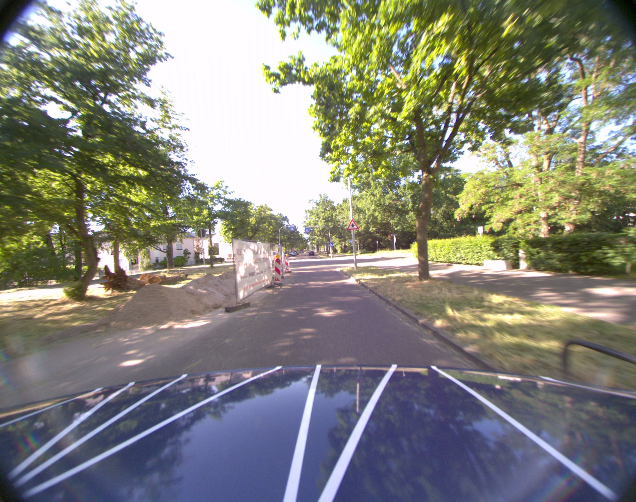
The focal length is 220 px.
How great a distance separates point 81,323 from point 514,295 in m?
11.7

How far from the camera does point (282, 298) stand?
26.5ft

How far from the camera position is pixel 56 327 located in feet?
18.7

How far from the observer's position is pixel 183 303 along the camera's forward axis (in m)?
6.38

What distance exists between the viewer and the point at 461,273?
33.9 ft

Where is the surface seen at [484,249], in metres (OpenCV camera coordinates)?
(7.88, -0.21, 10.67)

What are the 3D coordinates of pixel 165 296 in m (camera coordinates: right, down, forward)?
(-4.32, 1.20, 6.27)

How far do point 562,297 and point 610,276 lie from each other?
132 inches

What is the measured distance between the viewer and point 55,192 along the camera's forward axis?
8.73m

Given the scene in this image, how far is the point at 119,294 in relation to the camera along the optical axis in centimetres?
996

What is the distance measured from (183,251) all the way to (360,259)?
43.8m

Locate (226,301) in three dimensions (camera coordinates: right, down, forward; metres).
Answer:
(-3.36, 1.75, 8.13)

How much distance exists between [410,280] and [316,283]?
444 cm

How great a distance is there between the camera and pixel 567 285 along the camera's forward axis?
6.50 meters

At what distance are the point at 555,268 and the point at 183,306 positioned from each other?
1209cm

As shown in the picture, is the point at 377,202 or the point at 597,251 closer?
the point at 597,251

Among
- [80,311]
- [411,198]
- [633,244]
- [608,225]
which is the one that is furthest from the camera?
[608,225]

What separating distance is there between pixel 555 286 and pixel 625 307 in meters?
2.20

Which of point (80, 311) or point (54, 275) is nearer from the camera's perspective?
point (80, 311)

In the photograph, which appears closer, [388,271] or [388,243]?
[388,271]

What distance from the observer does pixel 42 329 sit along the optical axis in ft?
18.1

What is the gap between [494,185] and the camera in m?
16.4

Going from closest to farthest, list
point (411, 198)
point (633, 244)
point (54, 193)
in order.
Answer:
point (633, 244) → point (54, 193) → point (411, 198)
